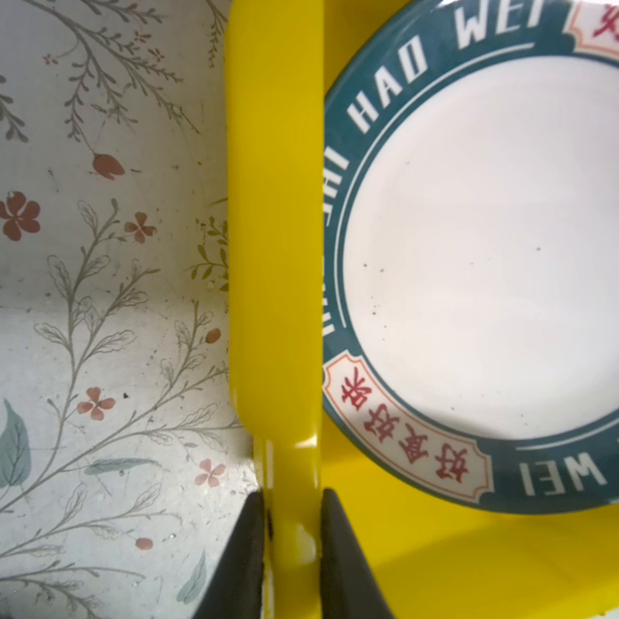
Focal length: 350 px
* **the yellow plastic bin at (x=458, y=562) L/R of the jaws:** right
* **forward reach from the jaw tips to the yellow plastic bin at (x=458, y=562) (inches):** 0.5
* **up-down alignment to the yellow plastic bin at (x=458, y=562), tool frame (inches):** 1.8 down
